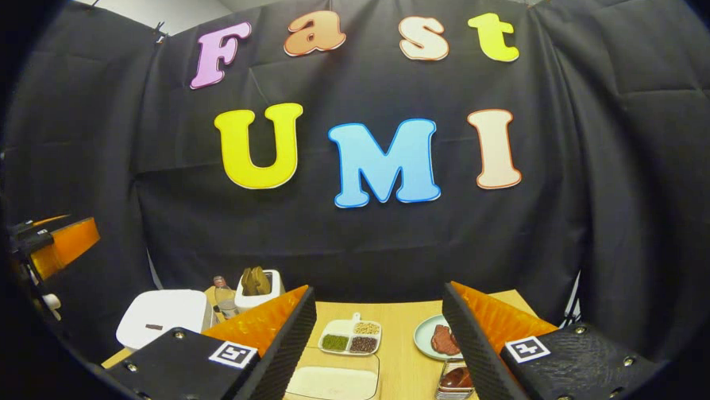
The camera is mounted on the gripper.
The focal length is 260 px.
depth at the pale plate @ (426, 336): 550 mm.
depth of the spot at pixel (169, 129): 830 mm.
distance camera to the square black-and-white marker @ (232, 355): 65 mm.
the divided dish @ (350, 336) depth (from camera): 584 mm.
